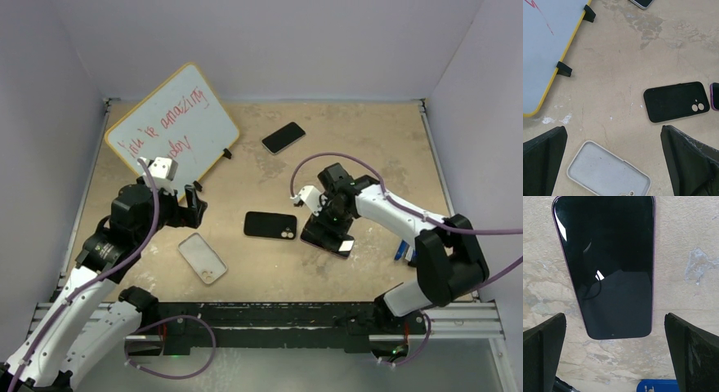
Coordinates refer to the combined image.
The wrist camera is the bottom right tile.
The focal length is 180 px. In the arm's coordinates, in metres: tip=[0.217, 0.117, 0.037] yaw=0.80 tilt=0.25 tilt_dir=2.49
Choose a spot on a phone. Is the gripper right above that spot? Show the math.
Phone: pixel (608, 265)
Spot straight below the gripper: (616, 297)
Offset right in the image: about -0.007 m
Offset up in the image: about 0.034 m
Image right, in the arm's axes = (cos(yaw), sin(yaw)) = (cos(0.80), sin(0.80)) = (0.697, 0.717)
Image up, in the arm's axes = (-sin(yaw), cos(yaw)) = (-0.717, 0.697)
Move = offset right * image right + offset up * image up = -0.007 * (0.697, 0.717) + 0.034 * (-0.717, 0.697) = (-0.029, 0.019) m
Goal = tip + move = (0.217, 0.117) + (-0.029, 0.019) = (0.188, 0.136) m
Distance to move = sqrt((-0.029)^2 + 0.019^2) = 0.035 m
Lined up (within 0.02 m)? 0.035 >= 0.02, so no
